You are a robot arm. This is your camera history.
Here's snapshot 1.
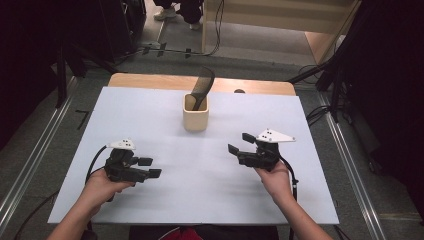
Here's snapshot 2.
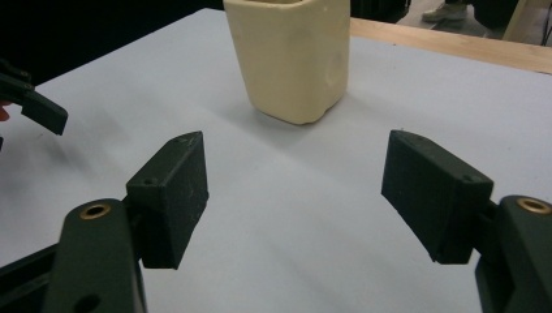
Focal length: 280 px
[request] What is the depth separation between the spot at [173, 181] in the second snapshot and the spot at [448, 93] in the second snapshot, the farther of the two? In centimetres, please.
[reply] 19.9
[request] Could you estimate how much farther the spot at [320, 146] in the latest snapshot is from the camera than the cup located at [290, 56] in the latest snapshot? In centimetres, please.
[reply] 3.7
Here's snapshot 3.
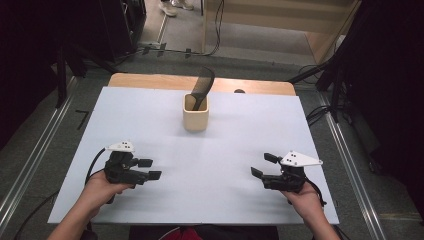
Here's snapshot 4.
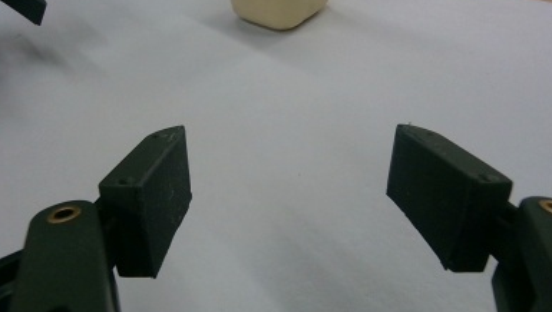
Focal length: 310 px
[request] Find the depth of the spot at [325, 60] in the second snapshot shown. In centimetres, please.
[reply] 23.1
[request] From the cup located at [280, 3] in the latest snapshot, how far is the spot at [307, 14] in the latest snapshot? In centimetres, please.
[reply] 3.7
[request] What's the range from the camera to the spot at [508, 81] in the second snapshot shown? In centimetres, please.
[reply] 27.4
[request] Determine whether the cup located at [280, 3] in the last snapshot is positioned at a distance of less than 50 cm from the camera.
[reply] Yes
